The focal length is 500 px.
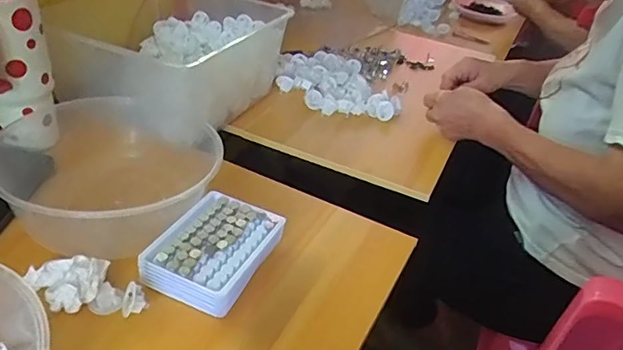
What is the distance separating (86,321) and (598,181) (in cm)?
56.2

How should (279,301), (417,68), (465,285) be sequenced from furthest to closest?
1. (417,68)
2. (465,285)
3. (279,301)

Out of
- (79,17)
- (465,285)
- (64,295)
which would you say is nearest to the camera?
(64,295)

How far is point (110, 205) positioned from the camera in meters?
0.61

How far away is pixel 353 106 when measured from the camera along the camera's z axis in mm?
860

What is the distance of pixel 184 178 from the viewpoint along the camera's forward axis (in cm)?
64.2

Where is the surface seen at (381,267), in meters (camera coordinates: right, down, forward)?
(0.082, 0.109, 0.595)

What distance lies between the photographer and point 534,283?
0.80 metres

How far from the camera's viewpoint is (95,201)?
0.62m

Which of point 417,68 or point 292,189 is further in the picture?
point 417,68

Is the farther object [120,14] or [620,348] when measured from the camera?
[120,14]

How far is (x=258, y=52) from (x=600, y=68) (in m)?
0.52

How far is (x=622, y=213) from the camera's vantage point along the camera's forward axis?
1.907ft

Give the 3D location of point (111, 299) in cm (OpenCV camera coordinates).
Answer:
(-19.1, 11.9, 48.2)

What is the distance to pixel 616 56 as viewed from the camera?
24.14 inches

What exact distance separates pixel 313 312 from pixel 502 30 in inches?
56.77

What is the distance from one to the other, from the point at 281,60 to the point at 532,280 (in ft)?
1.92

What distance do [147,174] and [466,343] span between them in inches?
31.37

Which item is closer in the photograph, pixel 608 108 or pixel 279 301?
pixel 279 301

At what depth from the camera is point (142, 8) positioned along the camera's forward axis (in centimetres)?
92.4

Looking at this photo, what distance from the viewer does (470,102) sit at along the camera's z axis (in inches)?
29.90

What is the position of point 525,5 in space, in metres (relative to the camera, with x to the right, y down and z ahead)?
(0.595, -0.471, 1.401)

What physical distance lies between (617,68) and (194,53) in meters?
0.63
